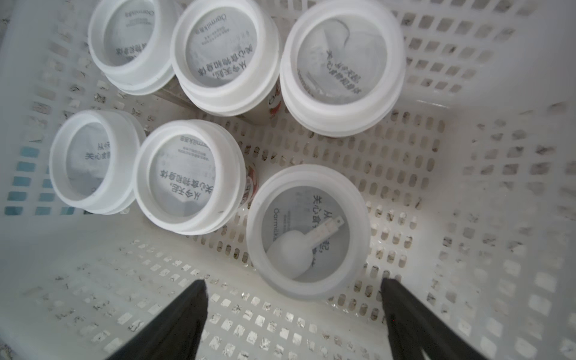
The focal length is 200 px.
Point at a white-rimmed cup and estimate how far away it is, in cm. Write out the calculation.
Position in the image: (337, 119)
Endpoints: (280, 68), (405, 68)
Size in pixels = 405 - 280 = 125 px
Real size ≈ 6.4 cm
Depth = focal length · real size / size in pixels = 200 · 6.4 / 125 = 10.2 cm
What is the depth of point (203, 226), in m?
0.120
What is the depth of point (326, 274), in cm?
10.7
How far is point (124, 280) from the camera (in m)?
0.159
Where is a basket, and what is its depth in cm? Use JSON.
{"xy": [460, 170], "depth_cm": 15.9}
